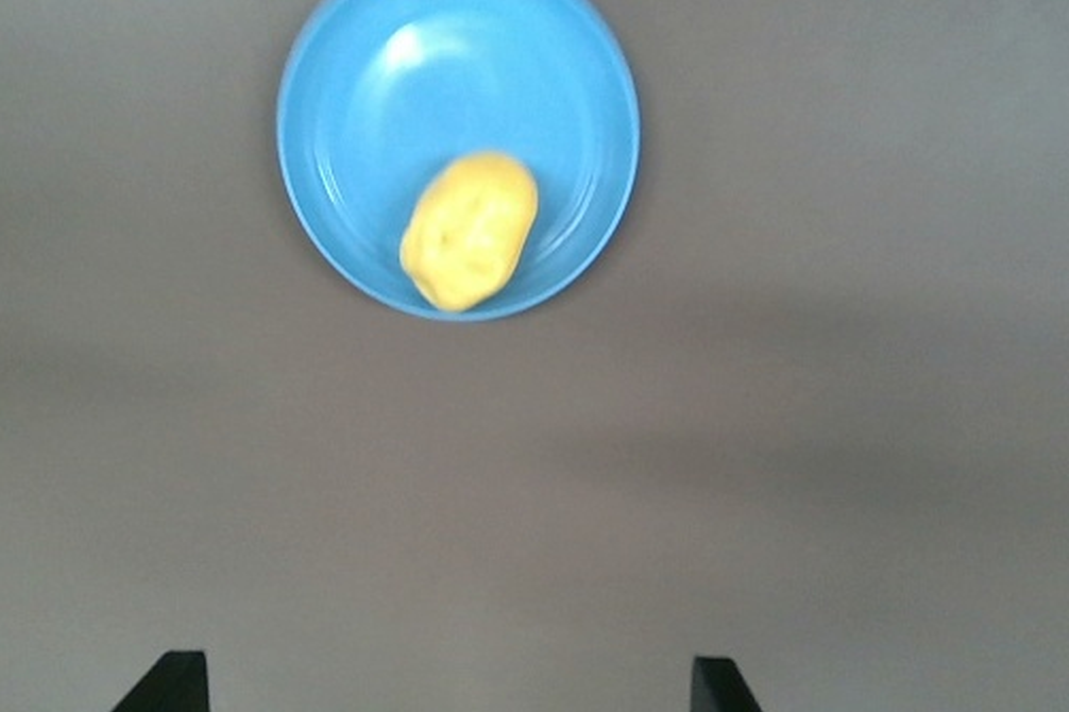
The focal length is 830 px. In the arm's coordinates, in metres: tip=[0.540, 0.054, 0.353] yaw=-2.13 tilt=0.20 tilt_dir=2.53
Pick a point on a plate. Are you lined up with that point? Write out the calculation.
Plate: pixel (451, 52)
Going straight down, the gripper lands at: (493, 297)
Gap right in the picture ≈ -0.022 m
Gap up in the picture ≈ 0.137 m
Picture right, in the arm's axes = (cos(yaw), sin(yaw)) = (cos(-2.13), sin(-2.13)) = (-0.531, -0.848)
Picture up, in the arm's axes = (-sin(yaw), cos(yaw)) = (0.848, -0.531)
Move = gap right · picture right + gap up · picture up = -0.022 · (-0.531, -0.848) + 0.137 · (0.848, -0.531) = (0.128, -0.054) m
New position = tip + move = (0.540, 0.054) + (0.128, -0.054) = (0.668, 0.000) m
Distance to move = √(0.128² + (-0.054)²) = 0.139 m
Lined up (within 0.02 m)? 0.139 ≥ 0.02, so no
